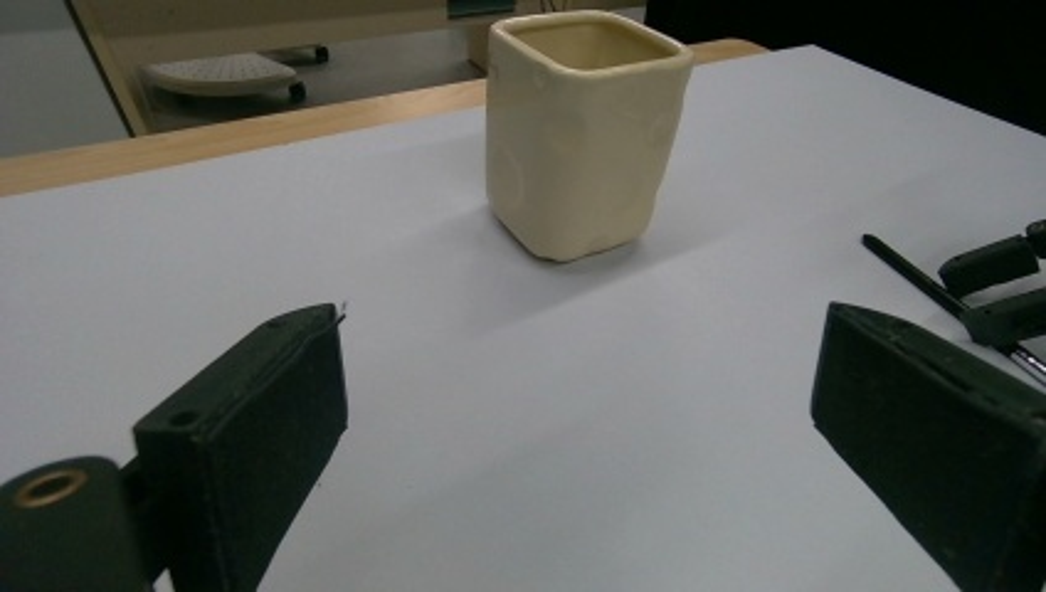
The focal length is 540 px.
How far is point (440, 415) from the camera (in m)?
0.22
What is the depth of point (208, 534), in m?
0.06
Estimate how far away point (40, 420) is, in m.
0.20
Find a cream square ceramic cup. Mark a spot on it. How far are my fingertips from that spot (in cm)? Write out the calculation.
Where the fingertips would meet: pixel (572, 326), depth ~ 11.2 cm
Cream square ceramic cup: pixel (585, 131), depth ~ 23.7 cm
Forward = object depth - fingertip depth = 23.7 - 11.2 = 12.5 cm
Right of the fingertips ~ 1.8 cm
Down from the fingertips ~ -7.9 cm
Distance = sqrt(forward**2 + right**2 + down**2) = sqrt(12.5**2 + 1.8**2 + (-7.9)**2) = 14.9 cm
